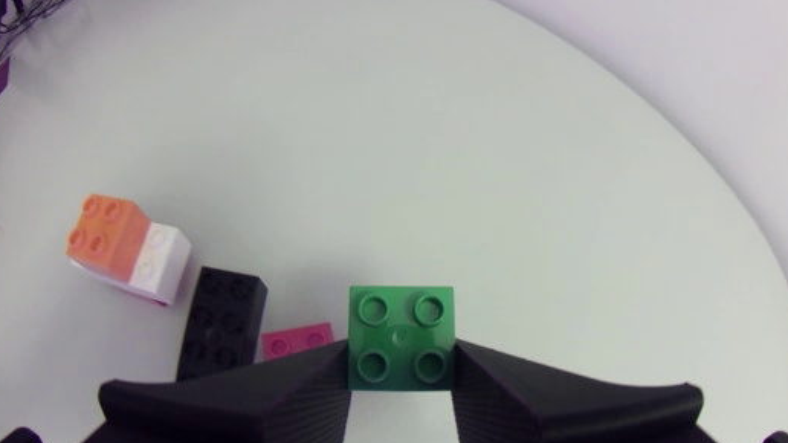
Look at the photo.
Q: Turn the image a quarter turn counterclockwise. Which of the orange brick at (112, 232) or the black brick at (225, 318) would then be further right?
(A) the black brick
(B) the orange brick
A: (A)
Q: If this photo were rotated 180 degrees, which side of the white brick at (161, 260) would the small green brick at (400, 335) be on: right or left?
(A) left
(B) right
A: (A)
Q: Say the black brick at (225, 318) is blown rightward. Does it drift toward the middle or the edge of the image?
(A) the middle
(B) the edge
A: (A)
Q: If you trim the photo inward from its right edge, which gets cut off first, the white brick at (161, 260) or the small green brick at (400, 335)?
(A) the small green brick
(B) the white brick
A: (A)
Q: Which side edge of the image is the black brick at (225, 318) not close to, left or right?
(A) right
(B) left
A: (A)
